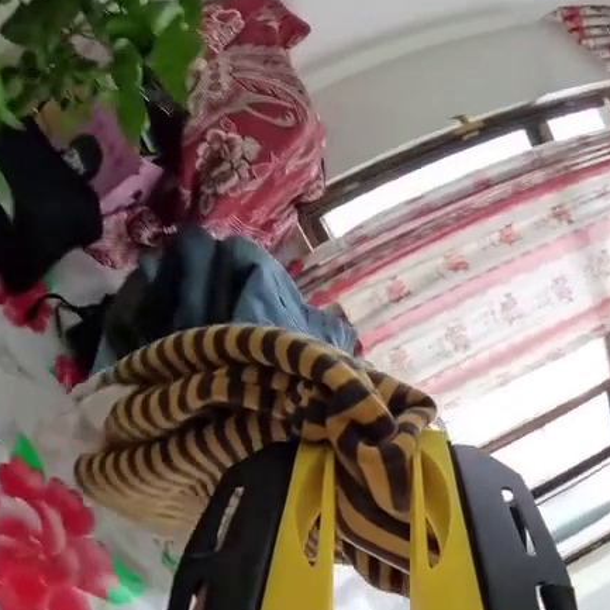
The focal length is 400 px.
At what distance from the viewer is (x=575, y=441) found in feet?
6.93

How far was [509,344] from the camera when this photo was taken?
1.69 metres

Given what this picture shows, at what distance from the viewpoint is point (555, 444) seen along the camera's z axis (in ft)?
7.00

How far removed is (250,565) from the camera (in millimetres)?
67

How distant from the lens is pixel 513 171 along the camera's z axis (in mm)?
1477

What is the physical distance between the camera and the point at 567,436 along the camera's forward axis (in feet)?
6.93

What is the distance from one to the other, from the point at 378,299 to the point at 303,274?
1.086 ft

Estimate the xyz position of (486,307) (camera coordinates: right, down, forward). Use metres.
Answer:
(0.790, -0.019, 1.644)

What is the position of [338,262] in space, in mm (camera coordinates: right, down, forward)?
(126, -166, 1555)

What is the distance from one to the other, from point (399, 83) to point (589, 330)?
142.8cm

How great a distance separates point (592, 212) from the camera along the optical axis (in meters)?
1.51

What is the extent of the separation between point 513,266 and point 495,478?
174.2 centimetres

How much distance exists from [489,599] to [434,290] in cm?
165.5

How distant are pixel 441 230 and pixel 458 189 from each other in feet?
0.59

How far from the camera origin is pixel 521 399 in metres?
2.07

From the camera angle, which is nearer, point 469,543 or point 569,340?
point 469,543

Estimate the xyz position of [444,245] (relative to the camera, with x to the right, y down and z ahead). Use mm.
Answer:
(551, -260, 1570)

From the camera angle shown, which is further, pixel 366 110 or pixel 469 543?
pixel 366 110

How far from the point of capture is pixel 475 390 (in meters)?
1.74

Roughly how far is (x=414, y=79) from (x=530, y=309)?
3.593 feet
